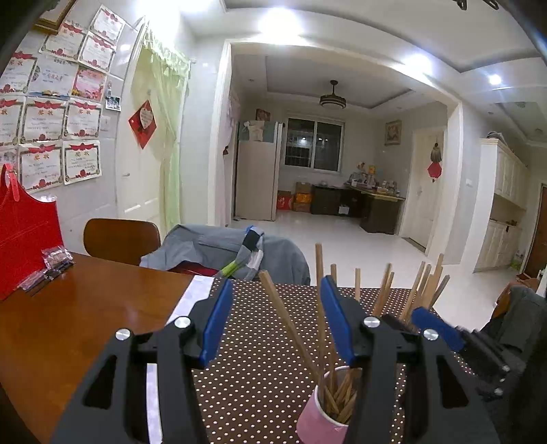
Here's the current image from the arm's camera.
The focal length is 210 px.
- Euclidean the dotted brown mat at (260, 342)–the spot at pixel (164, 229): 199 cm
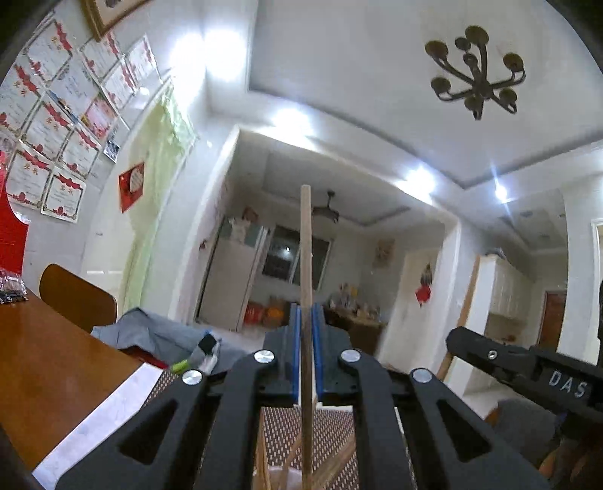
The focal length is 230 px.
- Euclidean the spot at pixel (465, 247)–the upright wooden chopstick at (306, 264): 338 cm
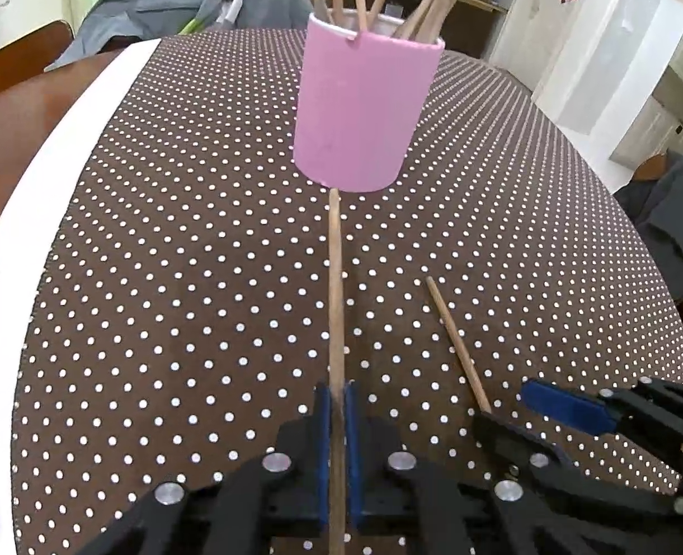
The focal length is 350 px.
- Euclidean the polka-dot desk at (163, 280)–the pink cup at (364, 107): 14 cm
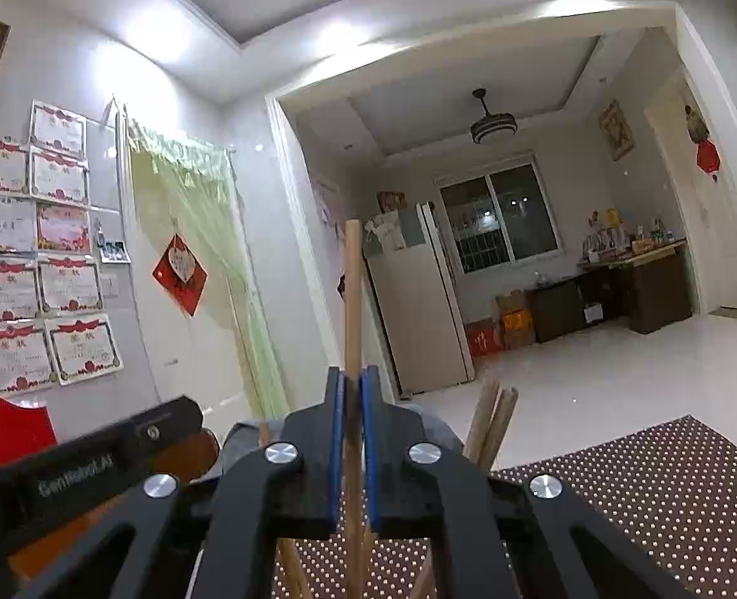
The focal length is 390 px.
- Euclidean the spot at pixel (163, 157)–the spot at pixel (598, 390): 283 cm
